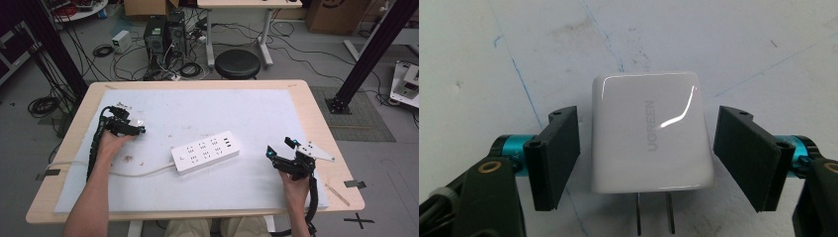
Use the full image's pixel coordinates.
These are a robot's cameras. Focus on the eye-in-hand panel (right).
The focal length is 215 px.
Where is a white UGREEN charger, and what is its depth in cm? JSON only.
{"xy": [648, 135], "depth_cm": 8.4}
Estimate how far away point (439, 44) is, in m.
0.13
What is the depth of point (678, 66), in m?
0.12
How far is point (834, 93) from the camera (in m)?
0.12
